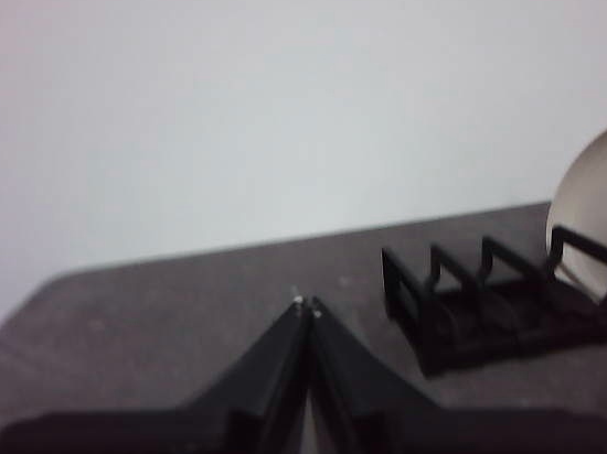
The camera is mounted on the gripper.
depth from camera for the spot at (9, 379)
Roughly 523 millimeters from the viewpoint.

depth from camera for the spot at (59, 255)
Roughly 800 millimeters from the viewpoint.

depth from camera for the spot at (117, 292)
Roughly 709 millimeters from the viewpoint.

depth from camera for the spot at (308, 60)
Roughly 748 millimeters from the viewpoint.

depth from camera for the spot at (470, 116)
Roughly 794 millimeters from the viewpoint.

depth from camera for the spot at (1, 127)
Roughly 737 millimeters from the viewpoint.

